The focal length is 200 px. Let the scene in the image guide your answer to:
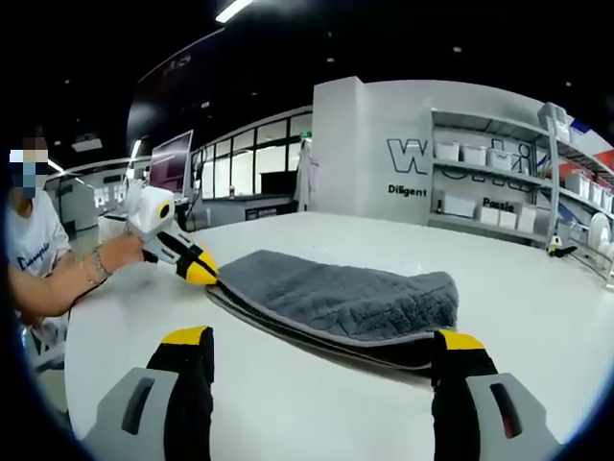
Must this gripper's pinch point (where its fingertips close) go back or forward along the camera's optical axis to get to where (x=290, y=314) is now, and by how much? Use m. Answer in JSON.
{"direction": "forward", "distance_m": 0.085}

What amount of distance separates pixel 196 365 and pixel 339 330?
14.5cm

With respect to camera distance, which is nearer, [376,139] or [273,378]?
[273,378]

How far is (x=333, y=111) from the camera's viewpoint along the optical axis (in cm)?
243.9

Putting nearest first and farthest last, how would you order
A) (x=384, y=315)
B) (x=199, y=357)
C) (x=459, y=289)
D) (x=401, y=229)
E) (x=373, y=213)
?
(x=199, y=357) < (x=384, y=315) < (x=459, y=289) < (x=401, y=229) < (x=373, y=213)

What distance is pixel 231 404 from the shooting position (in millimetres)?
112

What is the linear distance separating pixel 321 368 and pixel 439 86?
3.13 m

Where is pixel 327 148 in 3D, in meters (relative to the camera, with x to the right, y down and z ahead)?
(0.146, -1.249, 2.595)

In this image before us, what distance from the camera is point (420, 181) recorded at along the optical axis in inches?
88.27

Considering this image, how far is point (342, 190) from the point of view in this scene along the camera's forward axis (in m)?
2.62

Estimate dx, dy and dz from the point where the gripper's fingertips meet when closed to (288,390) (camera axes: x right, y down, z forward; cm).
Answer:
(-3.6, 7.3, 0.9)

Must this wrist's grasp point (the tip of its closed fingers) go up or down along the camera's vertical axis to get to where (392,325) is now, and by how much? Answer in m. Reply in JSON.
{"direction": "down", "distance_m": 0.028}

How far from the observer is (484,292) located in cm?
27.6

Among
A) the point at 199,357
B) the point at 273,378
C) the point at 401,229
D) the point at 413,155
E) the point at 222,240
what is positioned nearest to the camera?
the point at 199,357

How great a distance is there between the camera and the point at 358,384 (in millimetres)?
143

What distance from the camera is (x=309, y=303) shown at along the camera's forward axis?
222mm

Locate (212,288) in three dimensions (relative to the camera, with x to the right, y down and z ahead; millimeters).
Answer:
(-164, 77, 283)

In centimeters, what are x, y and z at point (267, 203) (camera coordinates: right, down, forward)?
(-62.7, -45.7, 248.5)

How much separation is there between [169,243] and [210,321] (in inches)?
5.72

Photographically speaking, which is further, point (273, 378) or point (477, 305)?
point (477, 305)

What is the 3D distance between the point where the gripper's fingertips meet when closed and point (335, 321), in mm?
68

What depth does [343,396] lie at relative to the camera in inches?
5.17

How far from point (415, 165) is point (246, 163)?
372.1 centimetres

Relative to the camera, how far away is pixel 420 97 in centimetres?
194.5

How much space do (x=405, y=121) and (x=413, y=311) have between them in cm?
276.6

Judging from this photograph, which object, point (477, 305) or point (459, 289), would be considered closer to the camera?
point (477, 305)

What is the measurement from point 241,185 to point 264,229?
4.31 m
